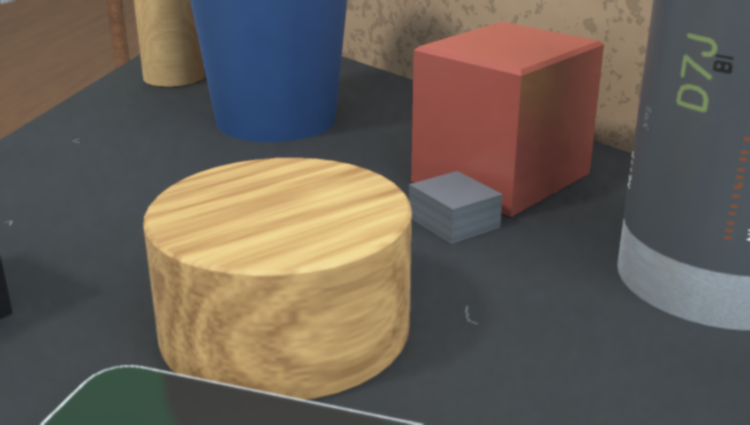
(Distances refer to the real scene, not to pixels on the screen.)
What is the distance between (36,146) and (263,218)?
0.166 metres

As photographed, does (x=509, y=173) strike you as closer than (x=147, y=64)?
Yes

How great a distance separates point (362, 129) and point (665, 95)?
6.07 inches

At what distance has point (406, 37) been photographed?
15.57 inches

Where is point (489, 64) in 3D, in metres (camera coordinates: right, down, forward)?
(0.034, -0.043, 0.256)

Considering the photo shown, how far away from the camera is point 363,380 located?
0.637ft

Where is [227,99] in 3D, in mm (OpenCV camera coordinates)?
(-55, -42, 325)

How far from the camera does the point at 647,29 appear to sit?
299mm

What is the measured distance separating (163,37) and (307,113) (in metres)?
0.092

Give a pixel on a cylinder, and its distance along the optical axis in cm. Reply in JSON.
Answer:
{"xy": [281, 274], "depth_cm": 17.4}

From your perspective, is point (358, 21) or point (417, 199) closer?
point (417, 199)

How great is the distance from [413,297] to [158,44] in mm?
208

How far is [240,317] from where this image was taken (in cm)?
17.9

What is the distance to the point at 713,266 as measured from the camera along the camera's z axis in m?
0.209

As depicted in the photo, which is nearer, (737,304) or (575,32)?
(737,304)

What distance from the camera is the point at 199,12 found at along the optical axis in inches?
12.40

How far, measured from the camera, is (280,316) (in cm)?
17.9

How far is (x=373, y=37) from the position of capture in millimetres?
413
